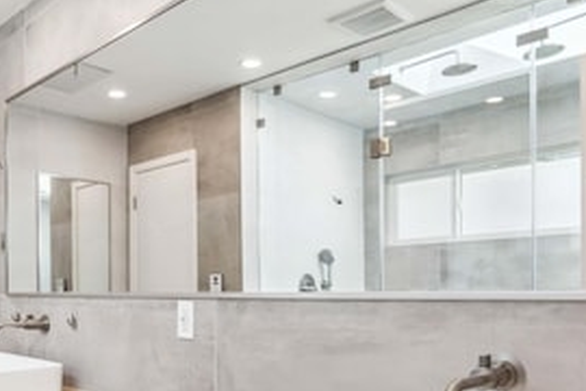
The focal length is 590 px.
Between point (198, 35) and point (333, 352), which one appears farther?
point (198, 35)

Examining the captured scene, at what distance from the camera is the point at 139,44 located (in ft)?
6.53

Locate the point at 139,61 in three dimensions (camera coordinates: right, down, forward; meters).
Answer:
(-0.52, -0.43, 2.01)

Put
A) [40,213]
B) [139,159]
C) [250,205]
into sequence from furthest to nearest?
[40,213], [139,159], [250,205]

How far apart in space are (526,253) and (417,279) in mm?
212

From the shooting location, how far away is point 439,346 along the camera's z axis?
124 cm

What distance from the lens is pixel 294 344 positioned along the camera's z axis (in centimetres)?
147

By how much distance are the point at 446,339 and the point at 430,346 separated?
4 cm

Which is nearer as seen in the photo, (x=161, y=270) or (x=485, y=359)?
(x=485, y=359)

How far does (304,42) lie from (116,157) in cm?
83

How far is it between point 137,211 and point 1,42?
1.35 m

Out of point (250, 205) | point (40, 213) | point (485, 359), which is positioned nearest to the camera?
point (485, 359)

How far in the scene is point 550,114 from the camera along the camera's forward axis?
1.25m

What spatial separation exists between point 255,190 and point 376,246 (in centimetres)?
43

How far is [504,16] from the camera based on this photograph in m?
1.35

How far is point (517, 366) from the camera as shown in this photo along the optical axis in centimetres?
114

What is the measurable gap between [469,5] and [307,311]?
0.74 metres

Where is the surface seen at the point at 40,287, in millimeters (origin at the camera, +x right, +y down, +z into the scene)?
(-1082, 389, 2349)

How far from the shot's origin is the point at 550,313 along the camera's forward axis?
1.13m

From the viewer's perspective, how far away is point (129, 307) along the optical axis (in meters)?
1.90

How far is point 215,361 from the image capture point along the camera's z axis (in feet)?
5.30

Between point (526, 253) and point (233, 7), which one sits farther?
point (233, 7)

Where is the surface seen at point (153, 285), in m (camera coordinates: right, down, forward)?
(-0.46, 0.30, 1.86)
